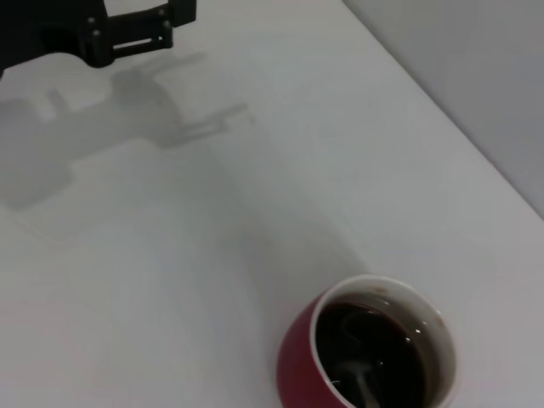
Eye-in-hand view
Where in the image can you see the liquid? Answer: (x=364, y=383)
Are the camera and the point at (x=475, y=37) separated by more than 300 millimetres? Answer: yes
